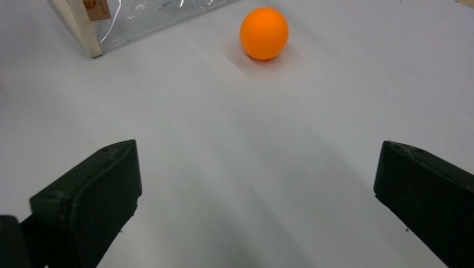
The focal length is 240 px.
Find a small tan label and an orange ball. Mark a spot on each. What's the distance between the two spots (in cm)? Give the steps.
Small tan label: at (94, 12), depth ~ 19.5 cm
Orange ball: at (264, 28), depth ~ 18.3 cm
Gap in the image plane ~ 13.7 cm
Depth gap = 19.5 - 18.3 = 1.2 cm
Distance = sqrt(gap in the image plane**2 + depth gap**2) = sqrt(13.7**2 + 1.2**2) = 13.8 cm
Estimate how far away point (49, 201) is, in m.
0.052
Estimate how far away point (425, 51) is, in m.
0.220
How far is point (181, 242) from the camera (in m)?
0.135
